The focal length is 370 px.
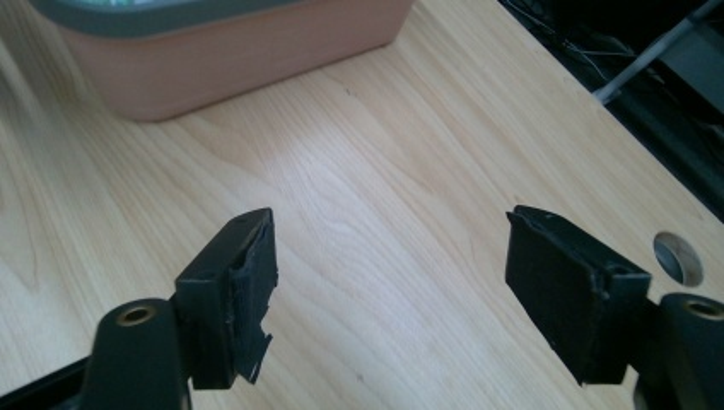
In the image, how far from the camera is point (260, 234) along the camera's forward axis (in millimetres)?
86

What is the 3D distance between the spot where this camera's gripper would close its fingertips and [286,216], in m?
0.138

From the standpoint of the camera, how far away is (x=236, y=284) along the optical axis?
70 millimetres

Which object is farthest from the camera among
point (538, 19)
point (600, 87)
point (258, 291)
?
point (538, 19)

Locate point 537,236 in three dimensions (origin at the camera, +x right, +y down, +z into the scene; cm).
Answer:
(4.0, 0.7, 8.5)

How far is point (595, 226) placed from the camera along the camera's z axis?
0.308m

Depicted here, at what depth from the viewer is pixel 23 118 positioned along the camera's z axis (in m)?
0.221

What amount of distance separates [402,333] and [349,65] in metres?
0.217

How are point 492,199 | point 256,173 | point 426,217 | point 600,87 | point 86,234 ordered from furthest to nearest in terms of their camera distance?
point 600,87 > point 492,199 > point 426,217 > point 256,173 > point 86,234

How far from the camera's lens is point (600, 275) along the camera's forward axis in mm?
67

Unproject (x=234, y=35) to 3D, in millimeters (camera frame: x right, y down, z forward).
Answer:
(-73, -98, 214)

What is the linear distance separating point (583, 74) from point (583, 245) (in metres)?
1.887

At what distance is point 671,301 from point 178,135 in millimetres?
257

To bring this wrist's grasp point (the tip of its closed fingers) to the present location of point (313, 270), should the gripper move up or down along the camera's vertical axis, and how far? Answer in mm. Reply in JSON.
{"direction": "down", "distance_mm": 34}

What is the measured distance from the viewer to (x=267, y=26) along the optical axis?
0.225 meters

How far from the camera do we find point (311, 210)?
24.4 centimetres

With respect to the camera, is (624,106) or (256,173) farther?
(624,106)

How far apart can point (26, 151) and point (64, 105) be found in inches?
1.45

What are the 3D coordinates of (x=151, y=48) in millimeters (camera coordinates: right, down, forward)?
(-108, -80, 189)

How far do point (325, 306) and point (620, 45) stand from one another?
6.709ft

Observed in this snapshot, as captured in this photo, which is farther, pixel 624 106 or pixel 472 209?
pixel 624 106

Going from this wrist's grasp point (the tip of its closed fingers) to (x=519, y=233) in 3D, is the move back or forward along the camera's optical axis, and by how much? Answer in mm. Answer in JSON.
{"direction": "back", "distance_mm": 20}

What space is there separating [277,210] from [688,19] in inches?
62.60

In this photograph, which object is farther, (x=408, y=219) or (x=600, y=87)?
(x=600, y=87)

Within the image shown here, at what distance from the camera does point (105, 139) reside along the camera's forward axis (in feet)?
0.749

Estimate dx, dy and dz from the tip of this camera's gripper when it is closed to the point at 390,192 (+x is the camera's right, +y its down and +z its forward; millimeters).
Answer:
(12, -15, 155)

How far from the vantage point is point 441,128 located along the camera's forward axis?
1.015 ft
